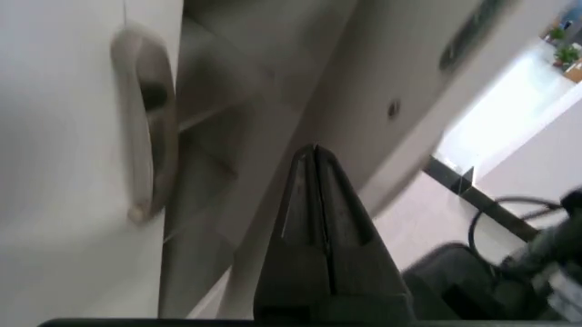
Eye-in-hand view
In this picture, how far from the camera is the spot at (529, 272)? Roughly 0.250 meters from the viewpoint.
In this picture, how far from the camera is the spot at (438, 301)? Roughly 0.262 meters from the viewpoint.
In this picture, how far from the camera is the spot at (506, 302)? Roughly 0.253 meters from the viewpoint.
